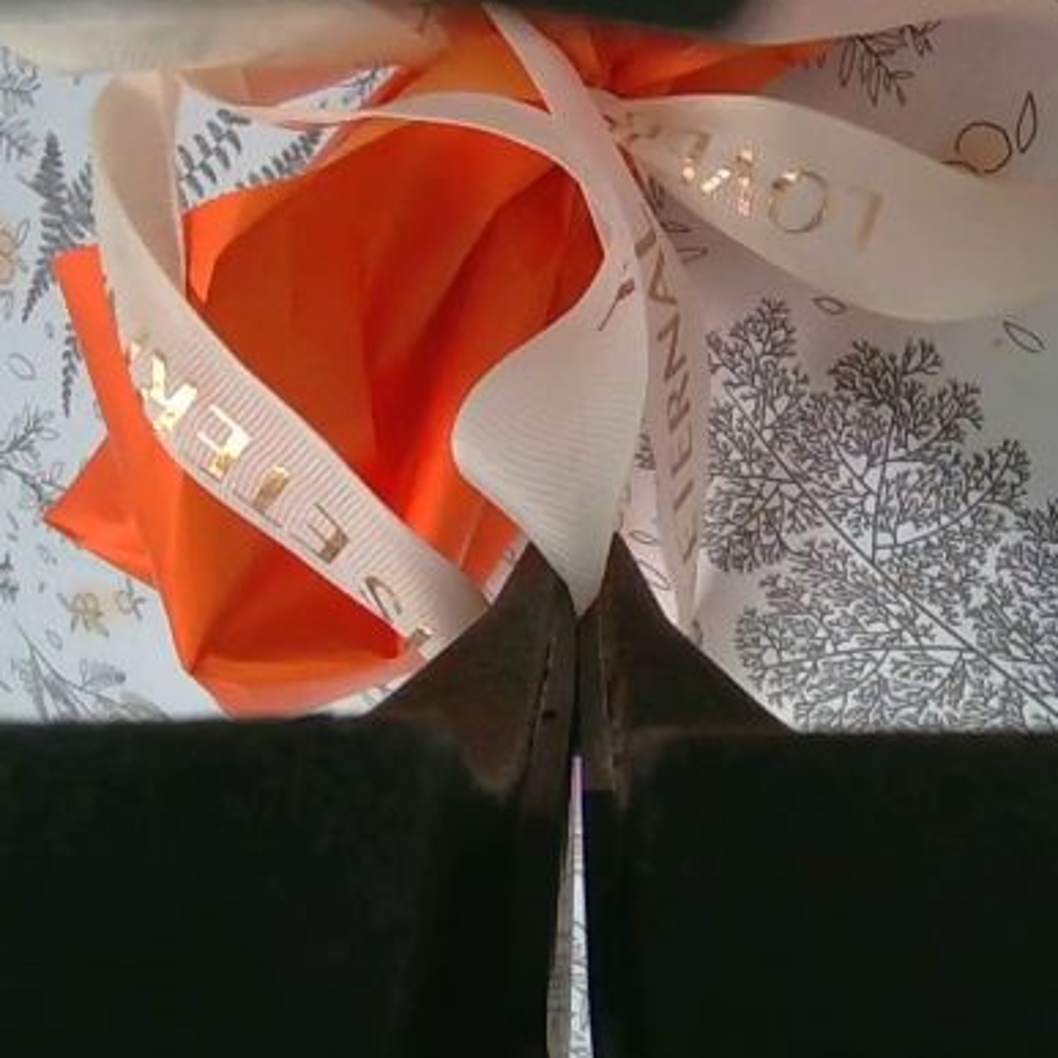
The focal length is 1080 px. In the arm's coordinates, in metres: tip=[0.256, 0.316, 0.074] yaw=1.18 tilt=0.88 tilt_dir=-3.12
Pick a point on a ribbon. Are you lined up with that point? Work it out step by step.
Ribbon: at (537, 433)
Going straight down, the gripper lands at: (729, 491)
Error right in the picture ≈ 0.009 m (measured in the arm's xy plane; from this camera angle, the point appears left of the landing spot)
Error up in the picture ≈ 0.019 m
Picture right, in the arm's axes = (cos(yaw), sin(yaw)) = (cos(1.18), sin(1.18)) = (0.381, 0.925)
Picture up, in the arm's axes = (-sin(yaw), cos(yaw)) = (-0.925, 0.381)
Move = error right × picture right + error up × picture up = 0.009 × (0.381, 0.925) + 0.019 × (-0.925, 0.381) = (-0.014, 0.016) m
New position = tip + move = (0.256, 0.316) + (-0.014, 0.016) = (0.242, 0.332) m
Distance to move = √((-0.014)² + 0.016²) = 0.021 m
Lined up (within 0.02 m)? 0.021 ≥ 0.02, so no
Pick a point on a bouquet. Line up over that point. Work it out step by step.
Bouquet: at (345, 310)
Going straight down, the gripper lands at: (729, 491)
Error right in the picture ≈ -0.033 m
Error up in the picture ≈ 0.033 m
Picture right, in the arm's axes = (cos(yaw), sin(yaw)) = (cos(1.18), sin(1.18)) = (0.381, 0.925)
Picture up, in the arm's axes = (-sin(yaw), cos(yaw)) = (-0.925, 0.381)
Move = error right × picture right + error up × picture up = -0.033 × (0.381, 0.925) + 0.033 × (-0.925, 0.381) = (-0.043, -0.018) m
New position = tip + move = (0.256, 0.316) + (-0.043, -0.018) = (0.213, 0.298) m
Distance to move = √((-0.043)² + (-0.018)²) = 0.047 m
Already lined up (within 0.02 m)? 0.047 ≥ 0.02, so no
